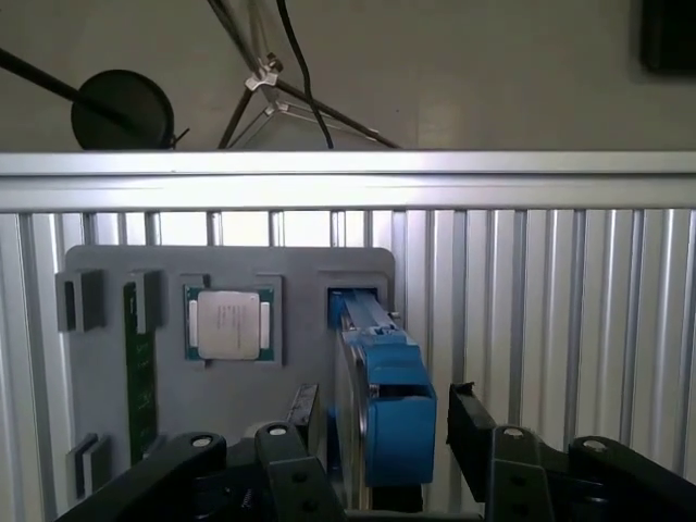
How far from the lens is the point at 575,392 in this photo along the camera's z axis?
0.954 feet

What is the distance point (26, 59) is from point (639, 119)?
155.5 cm

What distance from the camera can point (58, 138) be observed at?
106.2cm

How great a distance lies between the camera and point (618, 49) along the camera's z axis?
1.079 m

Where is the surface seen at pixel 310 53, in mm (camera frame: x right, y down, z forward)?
(-98, -519, 1047)

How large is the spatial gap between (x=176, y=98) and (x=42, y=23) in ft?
1.183

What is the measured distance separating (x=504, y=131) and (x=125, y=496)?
1166 mm

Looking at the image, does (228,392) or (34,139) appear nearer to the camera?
(228,392)

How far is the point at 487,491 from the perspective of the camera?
7.6 centimetres

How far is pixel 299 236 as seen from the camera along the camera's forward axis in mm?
273

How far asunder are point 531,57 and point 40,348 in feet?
3.899

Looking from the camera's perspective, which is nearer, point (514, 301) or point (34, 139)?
point (514, 301)

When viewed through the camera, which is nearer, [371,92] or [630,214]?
[630,214]

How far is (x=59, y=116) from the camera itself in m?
1.059

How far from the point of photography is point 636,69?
3.555 feet

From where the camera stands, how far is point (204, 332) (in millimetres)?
256

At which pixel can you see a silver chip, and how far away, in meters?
[230,322], 0.256 meters

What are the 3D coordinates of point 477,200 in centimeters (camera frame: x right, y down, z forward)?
(8.3, -4.1, 27.6)
